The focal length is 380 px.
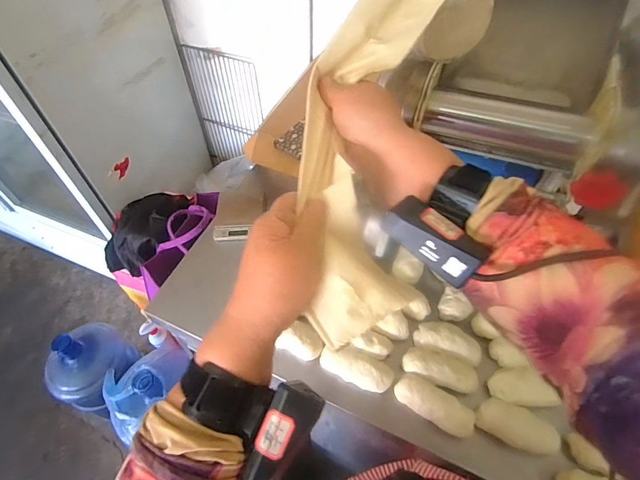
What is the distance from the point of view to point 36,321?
1.525 m

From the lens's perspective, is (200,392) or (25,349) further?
(25,349)

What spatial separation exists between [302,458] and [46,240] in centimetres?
135.6

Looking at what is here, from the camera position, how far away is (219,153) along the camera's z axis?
1.521 meters

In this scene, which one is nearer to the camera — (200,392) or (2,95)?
(200,392)

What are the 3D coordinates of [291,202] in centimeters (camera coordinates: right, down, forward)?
(-2.3, -2.9, 29.2)

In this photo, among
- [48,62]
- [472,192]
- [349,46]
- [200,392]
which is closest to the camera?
[200,392]

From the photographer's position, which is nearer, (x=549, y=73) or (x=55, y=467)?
(x=549, y=73)

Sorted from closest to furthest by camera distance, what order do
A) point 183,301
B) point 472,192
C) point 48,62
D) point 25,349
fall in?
1. point 472,192
2. point 183,301
3. point 48,62
4. point 25,349

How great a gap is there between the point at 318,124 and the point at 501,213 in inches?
6.69

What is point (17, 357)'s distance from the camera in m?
1.440

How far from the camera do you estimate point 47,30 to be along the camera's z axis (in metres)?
0.810

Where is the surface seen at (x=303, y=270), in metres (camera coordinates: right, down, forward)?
(-0.013, 0.021, 0.269)

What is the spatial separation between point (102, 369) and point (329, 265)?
1.097 meters

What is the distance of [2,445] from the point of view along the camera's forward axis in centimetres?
126.2

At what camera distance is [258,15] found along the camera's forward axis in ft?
3.415

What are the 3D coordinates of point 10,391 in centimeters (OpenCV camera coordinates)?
(-120.5, 59.2, 136.7)

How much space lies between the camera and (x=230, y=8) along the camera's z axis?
3.473ft

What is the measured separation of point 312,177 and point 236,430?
0.197 metres

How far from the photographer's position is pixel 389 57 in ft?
1.223

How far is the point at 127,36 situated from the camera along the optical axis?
1.028m

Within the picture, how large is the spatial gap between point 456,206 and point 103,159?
3.580 feet

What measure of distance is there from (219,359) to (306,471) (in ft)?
3.904
